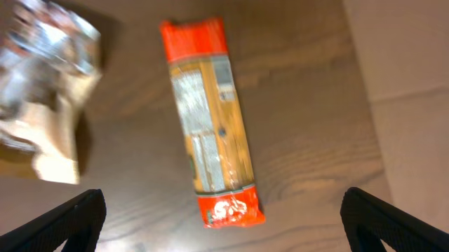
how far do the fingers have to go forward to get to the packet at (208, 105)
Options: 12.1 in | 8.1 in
8.1 in
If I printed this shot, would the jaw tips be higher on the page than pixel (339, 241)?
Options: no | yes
yes
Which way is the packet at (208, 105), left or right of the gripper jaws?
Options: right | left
left
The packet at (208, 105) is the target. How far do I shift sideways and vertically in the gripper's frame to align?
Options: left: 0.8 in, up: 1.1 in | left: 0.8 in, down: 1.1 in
left: 0.8 in, down: 1.1 in
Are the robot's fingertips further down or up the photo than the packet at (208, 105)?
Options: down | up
down
